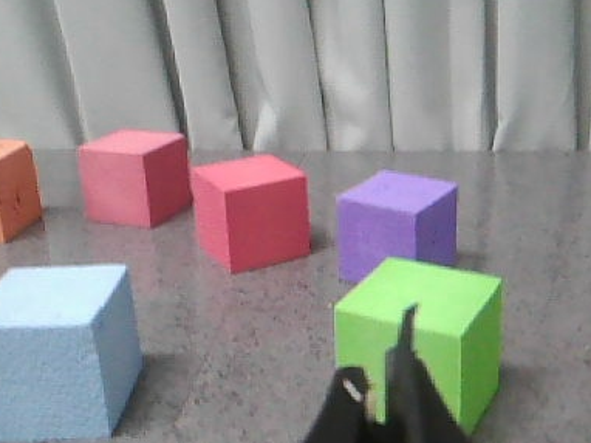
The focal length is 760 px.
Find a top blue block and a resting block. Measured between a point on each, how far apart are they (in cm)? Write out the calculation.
Top blue block: pixel (30, 296), depth ≈ 36.2 cm
Resting block: pixel (51, 355), depth ≈ 34.0 cm
Offset across the image ≈ 3.0 cm
Depth offset = 36.2 - 34.0 = 2.2 cm
Total distance = √(offset across the image² + depth offset²) = √(3.0² + 2.2²) = 3.7 cm
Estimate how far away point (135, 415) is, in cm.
37.2
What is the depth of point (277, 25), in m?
0.758
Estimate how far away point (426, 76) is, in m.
0.769
